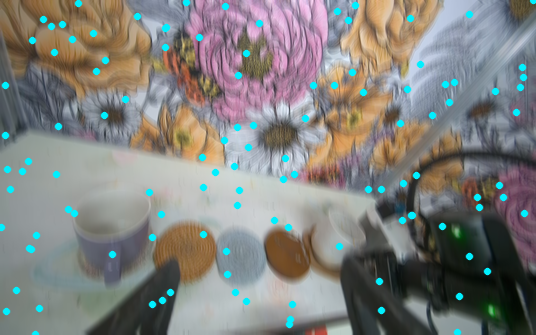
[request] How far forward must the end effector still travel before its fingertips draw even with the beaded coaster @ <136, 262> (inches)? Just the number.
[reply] 5.6
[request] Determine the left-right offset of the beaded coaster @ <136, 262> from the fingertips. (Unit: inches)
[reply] left by 7.8
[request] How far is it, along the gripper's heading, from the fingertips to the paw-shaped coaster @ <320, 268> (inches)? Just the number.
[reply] 8.5
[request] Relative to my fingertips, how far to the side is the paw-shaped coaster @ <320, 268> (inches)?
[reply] right by 5.4
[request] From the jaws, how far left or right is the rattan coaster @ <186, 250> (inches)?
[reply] left by 5.3
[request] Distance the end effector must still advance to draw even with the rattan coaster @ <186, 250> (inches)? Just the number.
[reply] 7.1
